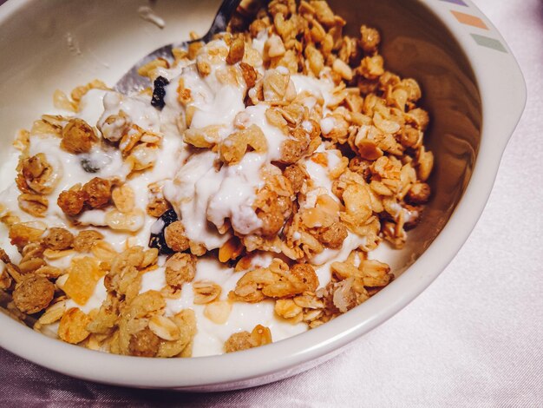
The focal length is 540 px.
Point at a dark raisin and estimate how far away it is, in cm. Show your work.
Location: (160, 235)
Edge pixels: (159, 252), (169, 209)
Apparent size = √((169 - 159)² + (252 - 209)²) = 44 px
Physical size ≈ 1.2 cm
Depth = focal length · physical size / apparent size = 540 · 1.2 / 44 = 14.7 cm
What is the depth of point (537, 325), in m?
0.15
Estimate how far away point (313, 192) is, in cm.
14.5
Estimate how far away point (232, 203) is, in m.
0.13
